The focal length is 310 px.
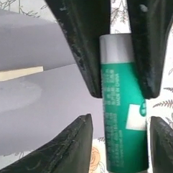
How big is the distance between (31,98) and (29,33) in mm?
76

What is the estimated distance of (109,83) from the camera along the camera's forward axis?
131 millimetres

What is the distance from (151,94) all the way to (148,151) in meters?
0.03

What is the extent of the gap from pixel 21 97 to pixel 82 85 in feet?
0.23

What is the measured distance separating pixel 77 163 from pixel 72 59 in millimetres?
268

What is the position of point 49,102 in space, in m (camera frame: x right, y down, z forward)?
(-0.042, 0.018, 0.368)

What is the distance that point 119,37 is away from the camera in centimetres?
12.8

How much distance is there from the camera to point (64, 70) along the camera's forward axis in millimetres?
373

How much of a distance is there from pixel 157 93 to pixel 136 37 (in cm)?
2.9

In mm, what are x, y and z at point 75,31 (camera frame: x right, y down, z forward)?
(-4, -22, 124)

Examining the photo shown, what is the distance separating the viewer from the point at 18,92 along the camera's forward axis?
365 millimetres

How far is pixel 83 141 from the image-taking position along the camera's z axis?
127mm

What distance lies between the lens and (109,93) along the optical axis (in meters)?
0.13

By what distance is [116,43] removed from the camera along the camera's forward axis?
0.13 m

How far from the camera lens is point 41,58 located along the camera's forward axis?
0.37m

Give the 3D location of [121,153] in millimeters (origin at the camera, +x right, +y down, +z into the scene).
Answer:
(15, 28, 129)

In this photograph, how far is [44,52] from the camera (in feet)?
1.22

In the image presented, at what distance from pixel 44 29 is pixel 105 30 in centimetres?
23.9
